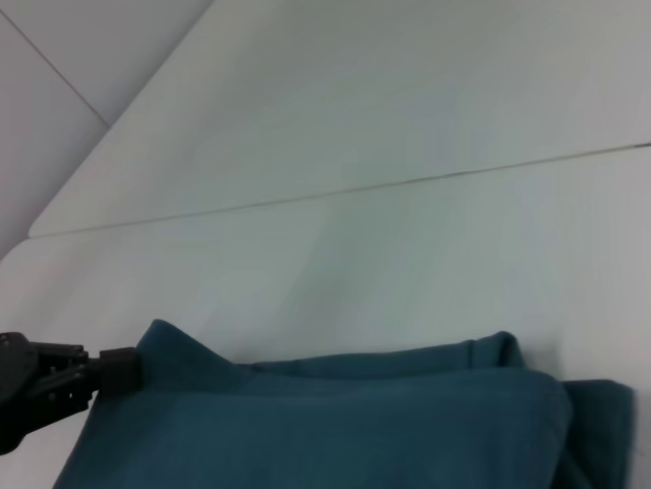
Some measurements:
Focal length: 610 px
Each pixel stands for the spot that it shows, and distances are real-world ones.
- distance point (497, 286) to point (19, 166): 70 cm
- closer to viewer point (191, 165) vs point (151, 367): Point (151, 367)
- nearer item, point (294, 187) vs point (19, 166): Point (294, 187)
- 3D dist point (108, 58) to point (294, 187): 55 cm
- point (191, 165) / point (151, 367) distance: 34 cm
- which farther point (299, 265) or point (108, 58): Point (108, 58)
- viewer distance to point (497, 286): 31 cm
